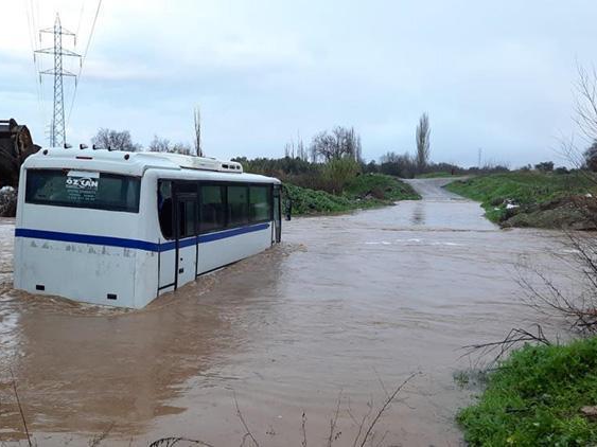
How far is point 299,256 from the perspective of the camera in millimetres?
15984

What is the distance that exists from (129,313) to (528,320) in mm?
6054

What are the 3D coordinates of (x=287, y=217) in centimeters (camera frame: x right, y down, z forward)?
(-31, -17, 1760)

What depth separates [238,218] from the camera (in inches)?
518

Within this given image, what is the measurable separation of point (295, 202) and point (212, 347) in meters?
28.8

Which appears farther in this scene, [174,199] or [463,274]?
[463,274]

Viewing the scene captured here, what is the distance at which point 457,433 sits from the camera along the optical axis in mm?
5238

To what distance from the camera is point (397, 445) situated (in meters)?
4.98

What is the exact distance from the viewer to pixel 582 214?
7290mm

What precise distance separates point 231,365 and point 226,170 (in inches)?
264

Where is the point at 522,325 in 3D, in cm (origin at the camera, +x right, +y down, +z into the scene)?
(333, 153, 926)

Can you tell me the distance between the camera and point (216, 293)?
10721 millimetres

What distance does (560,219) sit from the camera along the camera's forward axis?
2512 cm

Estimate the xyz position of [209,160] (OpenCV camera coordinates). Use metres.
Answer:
(-1.77, -1.25, 12.05)

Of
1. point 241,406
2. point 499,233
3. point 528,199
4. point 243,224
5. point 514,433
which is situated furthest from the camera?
point 528,199

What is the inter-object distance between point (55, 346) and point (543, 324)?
22.5ft

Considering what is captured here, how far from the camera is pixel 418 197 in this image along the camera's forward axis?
206ft

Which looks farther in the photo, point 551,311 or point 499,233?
point 499,233

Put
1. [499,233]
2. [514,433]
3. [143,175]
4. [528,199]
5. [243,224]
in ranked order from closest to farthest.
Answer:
[514,433] → [143,175] → [243,224] → [499,233] → [528,199]

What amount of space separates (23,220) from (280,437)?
616cm

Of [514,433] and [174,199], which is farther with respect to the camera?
[174,199]

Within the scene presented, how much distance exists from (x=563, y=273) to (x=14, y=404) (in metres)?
12.6

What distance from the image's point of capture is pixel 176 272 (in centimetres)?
990
